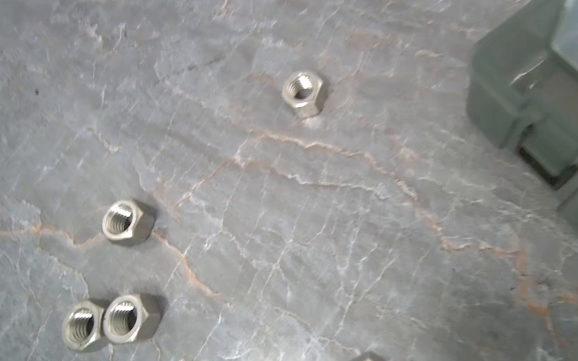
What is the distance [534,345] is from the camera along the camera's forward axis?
130 millimetres

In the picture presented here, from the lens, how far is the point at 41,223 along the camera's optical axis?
0.259 metres

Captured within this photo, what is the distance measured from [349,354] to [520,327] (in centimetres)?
8.3

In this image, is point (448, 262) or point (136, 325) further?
point (136, 325)

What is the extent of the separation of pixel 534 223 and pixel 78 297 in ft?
0.854

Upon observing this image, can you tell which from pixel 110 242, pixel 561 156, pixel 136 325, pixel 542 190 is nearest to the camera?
pixel 561 156

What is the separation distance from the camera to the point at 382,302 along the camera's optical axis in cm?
16.2

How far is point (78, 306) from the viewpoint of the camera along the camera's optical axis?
0.210 metres

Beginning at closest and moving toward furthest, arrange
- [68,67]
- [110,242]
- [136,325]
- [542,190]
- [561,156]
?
[561,156] → [542,190] → [136,325] → [110,242] → [68,67]

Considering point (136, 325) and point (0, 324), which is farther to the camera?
point (0, 324)

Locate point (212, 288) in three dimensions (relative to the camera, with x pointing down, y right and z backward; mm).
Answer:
(57, -40, -199)

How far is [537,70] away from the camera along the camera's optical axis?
16.8cm

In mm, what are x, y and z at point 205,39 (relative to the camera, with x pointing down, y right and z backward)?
(-94, -55, -269)

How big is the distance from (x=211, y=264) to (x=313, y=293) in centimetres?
6.3

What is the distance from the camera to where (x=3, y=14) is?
1.174 ft

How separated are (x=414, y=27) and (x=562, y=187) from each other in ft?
0.435

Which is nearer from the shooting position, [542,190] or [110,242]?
[542,190]

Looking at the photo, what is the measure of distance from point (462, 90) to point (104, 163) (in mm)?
236

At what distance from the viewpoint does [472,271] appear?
0.494 feet

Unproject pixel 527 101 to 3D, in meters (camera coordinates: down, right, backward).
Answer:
(-0.031, 0.098, -0.124)

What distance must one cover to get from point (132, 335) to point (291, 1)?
0.723ft

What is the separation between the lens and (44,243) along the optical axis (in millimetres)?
252

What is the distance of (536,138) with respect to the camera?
0.125 metres
